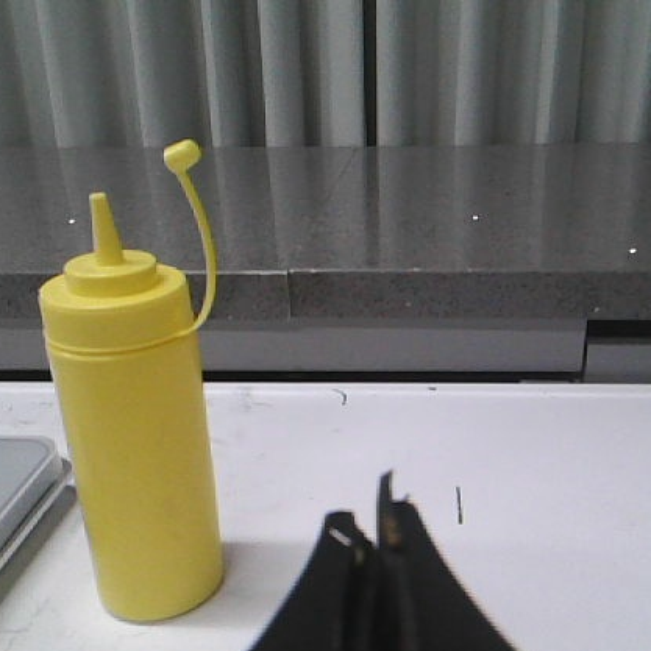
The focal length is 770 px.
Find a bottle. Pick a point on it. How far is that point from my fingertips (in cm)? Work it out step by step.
Where the fingertips would meet: at (378, 567), depth ≈ 11.7 cm
Bottle: at (119, 320), depth ≈ 31.2 cm
Forward = object depth − fingertip depth = 31.2 − 11.7 = 19.5 cm
Right of the fingertips ≈ -10.0 cm
Down from the fingertips ≈ -4.6 cm
Straight-line distance = √(forward² + right² + down²) = √(19.5² + (-10.0)² + (-4.6)²) = 22.4 cm
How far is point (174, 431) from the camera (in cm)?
34.0
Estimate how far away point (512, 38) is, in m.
1.099
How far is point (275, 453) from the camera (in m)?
0.517
